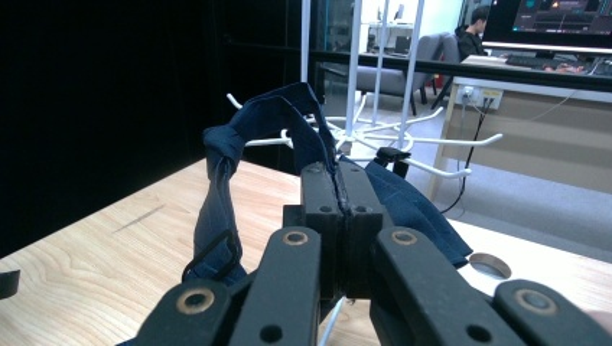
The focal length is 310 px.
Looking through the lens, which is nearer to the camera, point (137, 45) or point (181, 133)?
point (137, 45)

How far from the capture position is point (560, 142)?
1.237 meters

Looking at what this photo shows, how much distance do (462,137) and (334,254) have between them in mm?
1509

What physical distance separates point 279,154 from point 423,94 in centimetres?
270.1

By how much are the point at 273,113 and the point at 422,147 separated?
2452mm

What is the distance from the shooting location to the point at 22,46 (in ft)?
2.689

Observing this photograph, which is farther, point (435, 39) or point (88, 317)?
point (435, 39)

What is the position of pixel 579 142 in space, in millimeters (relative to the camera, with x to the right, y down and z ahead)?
(1064, -119, 1208)

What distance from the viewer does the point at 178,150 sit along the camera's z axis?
1384mm

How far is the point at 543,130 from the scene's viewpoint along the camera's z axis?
1247 mm

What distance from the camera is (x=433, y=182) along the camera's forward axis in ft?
5.310

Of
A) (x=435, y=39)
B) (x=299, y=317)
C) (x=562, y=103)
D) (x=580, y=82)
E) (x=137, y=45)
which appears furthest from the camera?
(x=435, y=39)

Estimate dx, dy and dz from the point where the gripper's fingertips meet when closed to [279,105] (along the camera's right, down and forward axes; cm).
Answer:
(-2.1, -3.7, 2.9)

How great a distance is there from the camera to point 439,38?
3083mm

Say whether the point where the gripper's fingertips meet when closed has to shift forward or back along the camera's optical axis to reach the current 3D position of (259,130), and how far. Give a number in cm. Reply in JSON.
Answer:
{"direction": "forward", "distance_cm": 3.5}

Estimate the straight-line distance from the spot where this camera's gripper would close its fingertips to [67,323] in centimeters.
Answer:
36.0

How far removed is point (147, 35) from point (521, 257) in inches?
49.91

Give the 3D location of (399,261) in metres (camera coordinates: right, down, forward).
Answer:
(0.019, 0.018, 0.063)

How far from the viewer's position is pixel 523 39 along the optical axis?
1.486 metres

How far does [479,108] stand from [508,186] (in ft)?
2.931

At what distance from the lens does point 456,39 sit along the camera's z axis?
10.090ft

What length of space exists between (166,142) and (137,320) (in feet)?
3.634

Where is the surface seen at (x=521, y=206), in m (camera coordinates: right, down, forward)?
(1.206, 0.191, 1.735)

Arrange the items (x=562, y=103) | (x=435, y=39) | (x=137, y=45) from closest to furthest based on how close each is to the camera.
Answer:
(x=137, y=45), (x=562, y=103), (x=435, y=39)

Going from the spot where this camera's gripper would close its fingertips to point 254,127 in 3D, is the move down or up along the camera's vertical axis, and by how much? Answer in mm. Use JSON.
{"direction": "up", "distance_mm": 27}

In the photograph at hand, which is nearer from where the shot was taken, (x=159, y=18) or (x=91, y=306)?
(x=91, y=306)

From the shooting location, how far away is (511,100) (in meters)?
1.248
